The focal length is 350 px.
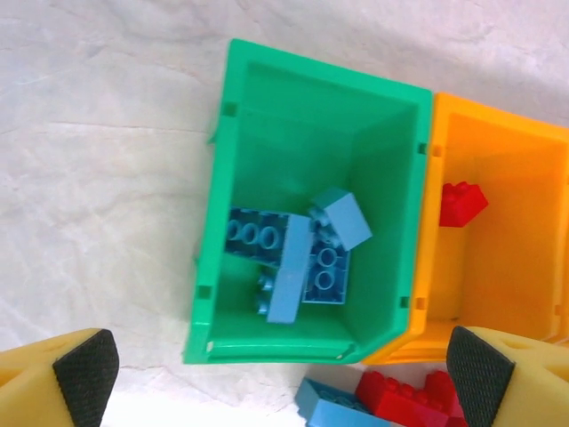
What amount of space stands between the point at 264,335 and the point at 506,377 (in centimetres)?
15.9

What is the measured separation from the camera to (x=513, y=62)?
12.44 inches

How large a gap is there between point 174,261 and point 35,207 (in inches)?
3.58

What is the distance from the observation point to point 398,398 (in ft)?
0.83

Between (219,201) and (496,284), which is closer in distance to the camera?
(219,201)

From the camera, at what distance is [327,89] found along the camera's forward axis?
0.628 feet

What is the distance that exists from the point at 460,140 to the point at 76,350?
10.65 inches

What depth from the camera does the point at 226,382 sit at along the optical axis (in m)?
0.25

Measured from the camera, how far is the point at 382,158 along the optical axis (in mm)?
224

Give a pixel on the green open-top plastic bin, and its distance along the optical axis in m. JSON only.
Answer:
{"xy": [218, 205], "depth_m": 0.168}

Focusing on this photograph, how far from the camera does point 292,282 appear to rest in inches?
8.82

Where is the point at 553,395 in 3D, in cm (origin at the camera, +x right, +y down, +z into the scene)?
(4.7, 3.1, 5.9)

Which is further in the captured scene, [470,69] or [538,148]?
[470,69]

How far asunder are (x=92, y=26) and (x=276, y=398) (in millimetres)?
286

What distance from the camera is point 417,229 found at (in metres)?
0.20

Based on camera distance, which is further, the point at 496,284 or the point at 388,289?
the point at 496,284

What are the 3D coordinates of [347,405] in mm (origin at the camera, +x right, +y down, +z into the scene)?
(49, 138, 251)

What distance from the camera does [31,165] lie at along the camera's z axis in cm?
21.3
